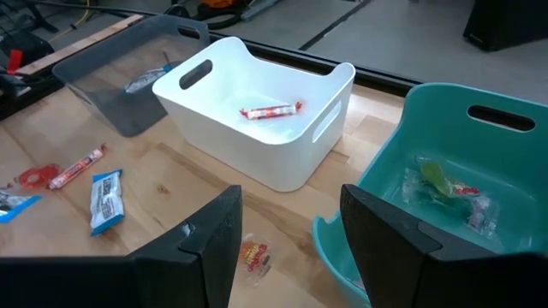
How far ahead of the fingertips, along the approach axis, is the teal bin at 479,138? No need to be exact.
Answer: Approximately 6 in.
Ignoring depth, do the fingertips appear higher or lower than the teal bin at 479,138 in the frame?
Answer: Lower.
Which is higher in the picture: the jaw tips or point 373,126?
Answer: Point 373,126.
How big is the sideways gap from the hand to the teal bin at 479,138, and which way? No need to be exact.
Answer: 7 in to the right.
